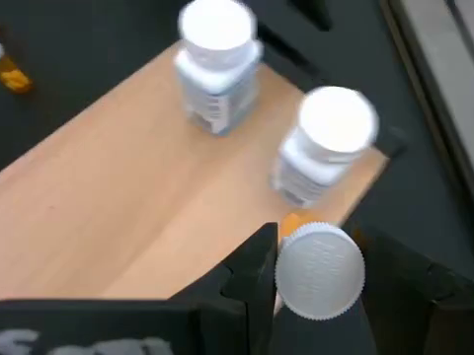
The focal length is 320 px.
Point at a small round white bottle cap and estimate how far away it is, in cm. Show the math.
Location: (319, 267)
Opposite edges: (319, 222), (319, 319)
Size in the image = 319 - 222 = 97 px
Physical size ~ 2.8 cm
Distance = focal length * physical size / size in the image = 320 * 2.8 / 97 = 9.2 cm
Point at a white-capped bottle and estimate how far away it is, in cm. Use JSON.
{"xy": [331, 137], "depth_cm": 15.8}
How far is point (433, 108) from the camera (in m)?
0.456
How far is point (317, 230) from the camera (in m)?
0.090
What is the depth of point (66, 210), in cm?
20.5
